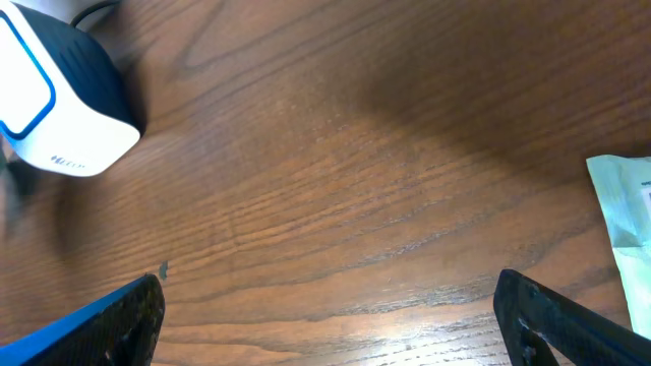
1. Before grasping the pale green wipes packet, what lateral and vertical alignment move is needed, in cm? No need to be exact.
13 cm to the right / 1 cm up
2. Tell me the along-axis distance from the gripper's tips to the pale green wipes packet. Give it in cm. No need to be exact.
about 6 cm
